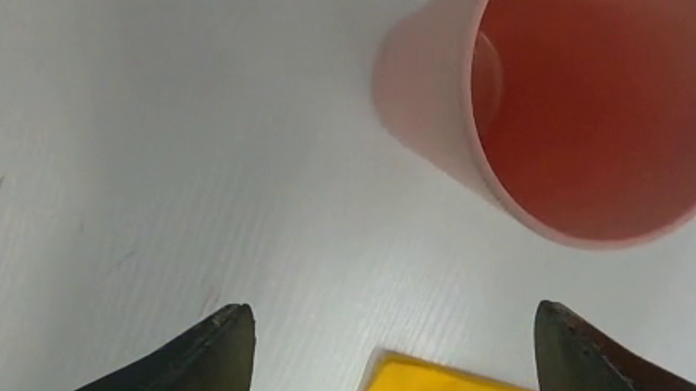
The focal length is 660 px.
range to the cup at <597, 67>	22.0 centimeters
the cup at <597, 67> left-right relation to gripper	right
